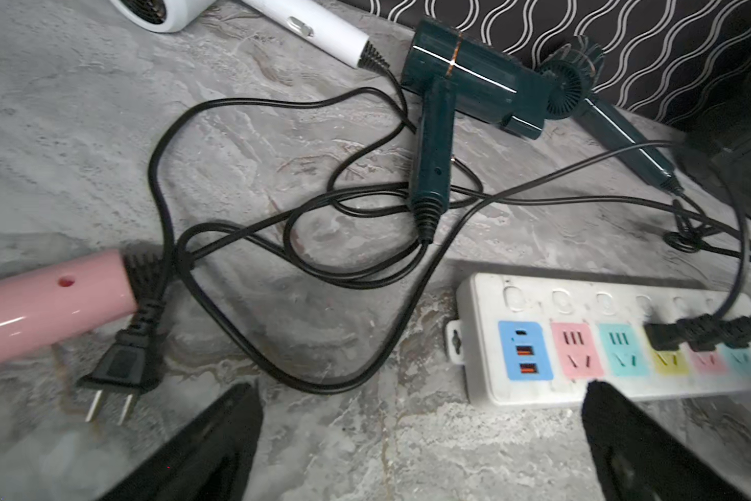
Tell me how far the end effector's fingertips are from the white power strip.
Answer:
15.9 cm in a straight line.
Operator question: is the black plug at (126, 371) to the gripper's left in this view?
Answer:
yep
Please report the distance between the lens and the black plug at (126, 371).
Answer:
Roughly 15.9 cm from the viewpoint.
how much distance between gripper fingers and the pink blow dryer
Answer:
Approximately 17.3 cm.
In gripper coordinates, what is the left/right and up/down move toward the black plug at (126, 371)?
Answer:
Go 13.8 cm left and 4.7 cm down.
